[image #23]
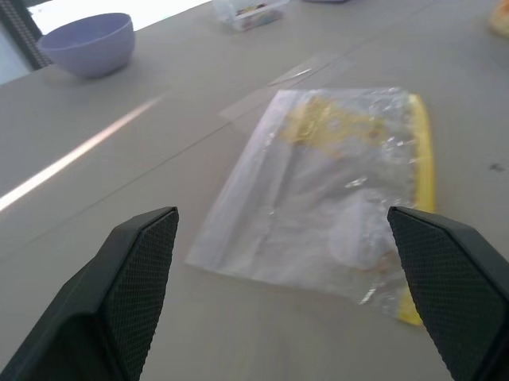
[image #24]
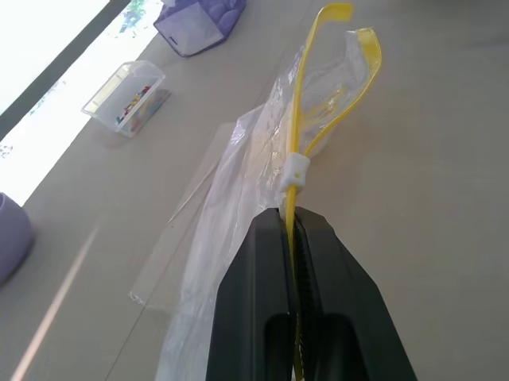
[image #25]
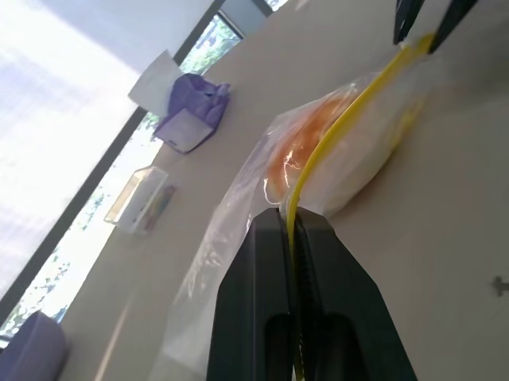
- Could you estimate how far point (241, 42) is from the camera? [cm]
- From where the picture was taken, point (241, 42) is about 71.8 cm away.
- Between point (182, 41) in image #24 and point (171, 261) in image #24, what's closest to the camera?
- Of point (182, 41) in image #24 and point (171, 261) in image #24, the camera is closer to point (171, 261) in image #24.
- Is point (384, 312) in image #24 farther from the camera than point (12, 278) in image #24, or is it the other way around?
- Of the pair point (384, 312) in image #24 and point (12, 278) in image #24, the one farther out is point (12, 278) in image #24.
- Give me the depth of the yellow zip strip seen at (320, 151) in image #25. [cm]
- The estimated depth of the yellow zip strip seen at (320, 151) in image #25 from the camera is 11.5 cm.
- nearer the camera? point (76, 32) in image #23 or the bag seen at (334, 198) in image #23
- In the depth comparison of point (76, 32) in image #23 and the bag seen at (334, 198) in image #23, the closer one is the bag seen at (334, 198) in image #23.
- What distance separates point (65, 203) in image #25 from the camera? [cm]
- The camera is separated from point (65, 203) in image #25 by 73.9 cm.
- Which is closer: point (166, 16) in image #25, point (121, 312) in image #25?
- Between point (166, 16) in image #25 and point (121, 312) in image #25, the lens is nearest to point (121, 312) in image #25.
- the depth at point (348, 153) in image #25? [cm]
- Looking through the camera, point (348, 153) in image #25 is about 17.3 cm away.
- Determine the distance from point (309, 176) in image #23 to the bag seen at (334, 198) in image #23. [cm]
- The distance from point (309, 176) in image #23 to the bag seen at (334, 198) in image #23 is 2.9 cm.
